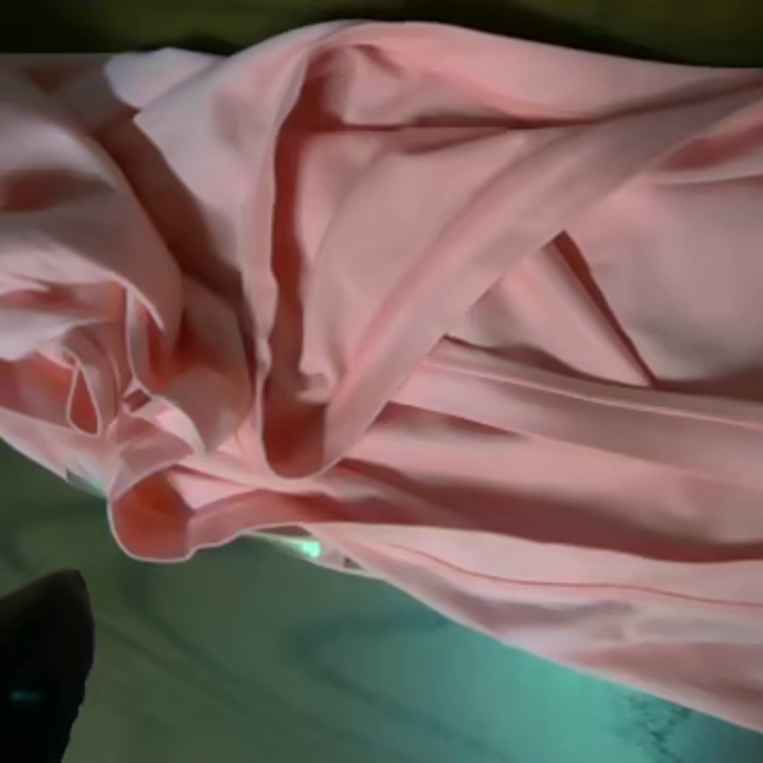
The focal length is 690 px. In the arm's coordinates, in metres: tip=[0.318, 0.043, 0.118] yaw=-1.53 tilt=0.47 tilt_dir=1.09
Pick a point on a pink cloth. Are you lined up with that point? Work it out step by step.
Pink cloth: pixel (539, 316)
Spot straight below the gripper: (593, 429)
Error right in the image ≈ -0.018 m
Error up in the image ≈ 0.032 m
Image right, in the arm's axes = (cos(yaw), sin(yaw)) = (cos(-1.53), sin(-1.53)) = (0.041, -0.999)
Image up, in the arm's axes = (-sin(yaw), cos(yaw)) = (0.999, 0.041)
Move = error right · image right + error up · image up = -0.018 · (0.041, -0.999) + 0.032 · (0.999, 0.041) = (0.031, 0.019) m
Goal = tip + move = (0.318, 0.043) + (0.031, 0.019) = (0.349, 0.062) m
Length of the move = √(0.031² + 0.019²) = 0.036 m
Lined up (within 0.02 m)? 0.036 ≥ 0.02, so no
